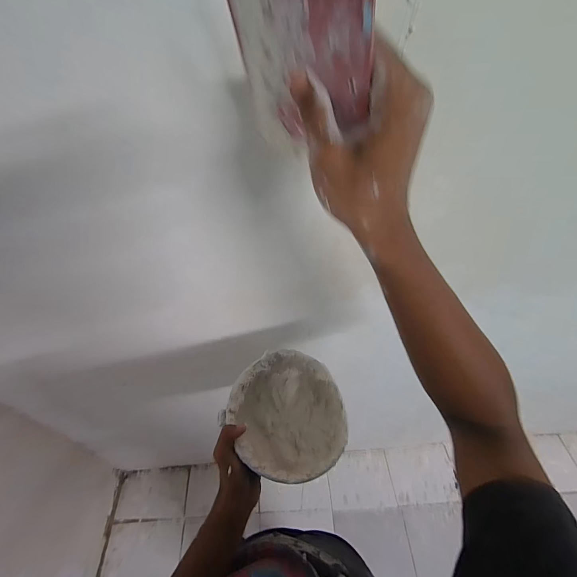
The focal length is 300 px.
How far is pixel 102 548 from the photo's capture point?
1052mm

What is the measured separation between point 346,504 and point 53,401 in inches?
45.26

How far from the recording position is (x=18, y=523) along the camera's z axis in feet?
2.413

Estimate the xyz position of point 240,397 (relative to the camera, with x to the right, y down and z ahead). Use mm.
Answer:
(-76, 170, 465)

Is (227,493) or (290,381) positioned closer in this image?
(227,493)

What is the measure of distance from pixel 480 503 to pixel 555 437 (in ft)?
5.681

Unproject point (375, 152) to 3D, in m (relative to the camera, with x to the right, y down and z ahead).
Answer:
(0.051, -0.080, 0.173)

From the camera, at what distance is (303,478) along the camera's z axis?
0.401 m

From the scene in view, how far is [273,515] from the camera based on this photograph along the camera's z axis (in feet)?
3.946

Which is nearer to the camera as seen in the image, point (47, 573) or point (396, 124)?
point (396, 124)

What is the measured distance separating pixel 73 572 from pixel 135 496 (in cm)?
30.1

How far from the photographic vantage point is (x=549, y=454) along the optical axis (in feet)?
4.545

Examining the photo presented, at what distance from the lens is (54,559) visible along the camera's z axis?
83.1 cm

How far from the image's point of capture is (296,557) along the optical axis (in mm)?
332

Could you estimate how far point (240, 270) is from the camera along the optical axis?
48.6 cm

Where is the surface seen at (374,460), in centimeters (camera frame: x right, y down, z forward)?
(38.9, 77.9, 134.7)

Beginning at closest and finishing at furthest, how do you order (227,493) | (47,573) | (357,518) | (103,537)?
(227,493)
(47,573)
(103,537)
(357,518)

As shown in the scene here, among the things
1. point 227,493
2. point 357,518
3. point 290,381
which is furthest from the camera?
point 357,518

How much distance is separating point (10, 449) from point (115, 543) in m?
0.685

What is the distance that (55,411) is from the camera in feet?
2.665

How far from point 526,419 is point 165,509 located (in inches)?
68.75

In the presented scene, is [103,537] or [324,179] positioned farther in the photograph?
[103,537]

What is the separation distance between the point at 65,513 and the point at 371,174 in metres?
1.218
